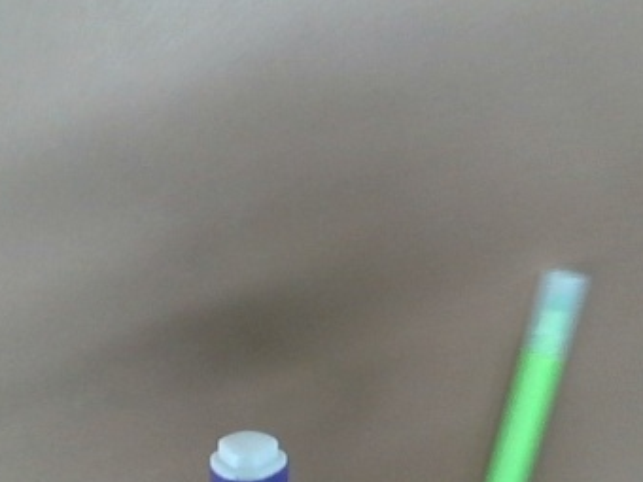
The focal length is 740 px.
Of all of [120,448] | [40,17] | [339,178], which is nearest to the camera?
[40,17]

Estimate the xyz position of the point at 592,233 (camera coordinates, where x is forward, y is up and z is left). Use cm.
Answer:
(29.8, 0.2, -10.8)

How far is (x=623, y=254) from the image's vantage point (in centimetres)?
30.2

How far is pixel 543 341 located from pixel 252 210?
13.2 cm

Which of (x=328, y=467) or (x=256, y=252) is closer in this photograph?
(x=256, y=252)

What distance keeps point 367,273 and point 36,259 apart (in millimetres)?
128

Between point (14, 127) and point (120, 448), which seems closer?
point (14, 127)

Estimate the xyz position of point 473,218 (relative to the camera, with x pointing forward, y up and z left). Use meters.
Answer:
(0.291, 0.008, -0.059)

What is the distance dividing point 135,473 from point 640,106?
0.827 ft

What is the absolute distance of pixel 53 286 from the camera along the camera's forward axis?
28.0 centimetres

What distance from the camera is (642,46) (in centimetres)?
27.9

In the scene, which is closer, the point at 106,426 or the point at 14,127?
the point at 14,127

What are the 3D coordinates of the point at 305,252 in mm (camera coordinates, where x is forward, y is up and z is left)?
(288, -5, 6)

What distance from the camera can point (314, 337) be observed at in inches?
11.73

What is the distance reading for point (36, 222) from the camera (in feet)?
0.894

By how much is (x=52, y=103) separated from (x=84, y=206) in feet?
0.127

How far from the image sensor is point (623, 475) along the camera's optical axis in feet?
1.096

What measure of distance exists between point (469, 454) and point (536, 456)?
3.1cm

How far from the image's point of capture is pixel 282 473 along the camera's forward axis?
0.465 feet

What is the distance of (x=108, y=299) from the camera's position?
28.4 centimetres

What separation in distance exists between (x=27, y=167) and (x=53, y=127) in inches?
0.71

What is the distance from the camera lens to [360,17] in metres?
0.265

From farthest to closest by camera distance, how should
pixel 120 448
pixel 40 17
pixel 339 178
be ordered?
pixel 120 448
pixel 339 178
pixel 40 17
